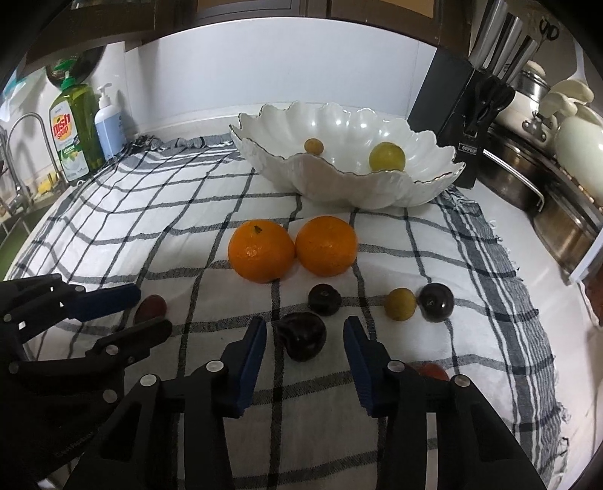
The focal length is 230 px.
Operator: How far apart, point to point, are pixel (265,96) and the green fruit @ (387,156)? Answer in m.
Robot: 0.279 metres or so.
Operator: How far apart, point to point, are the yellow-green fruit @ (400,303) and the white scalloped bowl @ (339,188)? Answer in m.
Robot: 0.101 metres or so.
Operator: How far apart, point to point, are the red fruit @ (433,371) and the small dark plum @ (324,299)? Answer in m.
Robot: 0.086 metres or so.
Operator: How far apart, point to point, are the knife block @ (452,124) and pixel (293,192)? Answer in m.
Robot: 0.260 metres or so.
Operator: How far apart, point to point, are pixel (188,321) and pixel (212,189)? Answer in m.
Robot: 0.173 metres or so.
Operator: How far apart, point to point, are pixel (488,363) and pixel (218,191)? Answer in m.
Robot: 0.316 metres or so.
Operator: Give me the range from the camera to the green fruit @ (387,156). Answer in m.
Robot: 0.255 metres, roughly.
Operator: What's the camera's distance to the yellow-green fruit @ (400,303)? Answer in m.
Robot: The depth is 0.142 metres.
